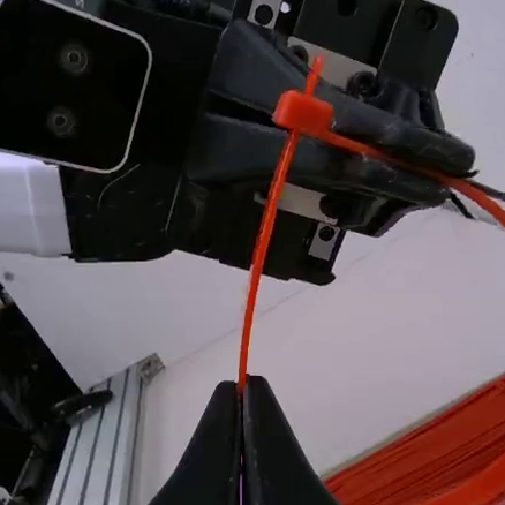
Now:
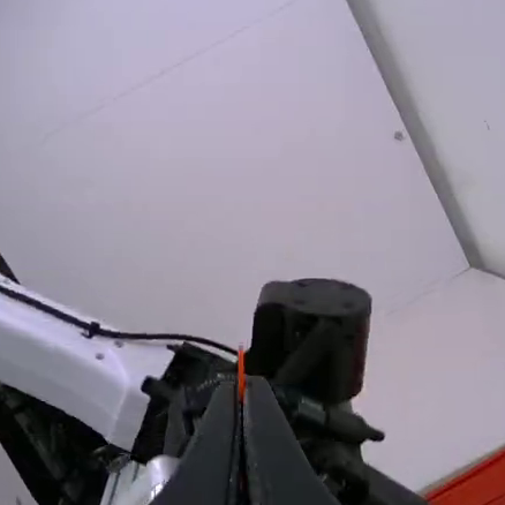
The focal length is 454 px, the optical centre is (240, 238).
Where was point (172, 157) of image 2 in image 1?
hidden
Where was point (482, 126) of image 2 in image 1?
[466, 52]
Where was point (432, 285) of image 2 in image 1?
[405, 227]
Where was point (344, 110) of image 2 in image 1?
hidden
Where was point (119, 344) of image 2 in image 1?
moved
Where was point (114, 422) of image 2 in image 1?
moved
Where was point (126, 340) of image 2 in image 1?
moved
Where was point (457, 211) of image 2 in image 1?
hidden
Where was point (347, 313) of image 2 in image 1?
moved
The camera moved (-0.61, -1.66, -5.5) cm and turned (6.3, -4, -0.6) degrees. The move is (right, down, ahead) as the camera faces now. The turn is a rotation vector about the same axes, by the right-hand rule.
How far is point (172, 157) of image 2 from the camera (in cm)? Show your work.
Same point in image 1: hidden, so can't triangulate
Estimated depth ≈ 82.1 cm
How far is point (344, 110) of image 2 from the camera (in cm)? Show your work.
Same point in image 1: hidden, so can't triangulate
Estimated depth ≈ 83.7 cm
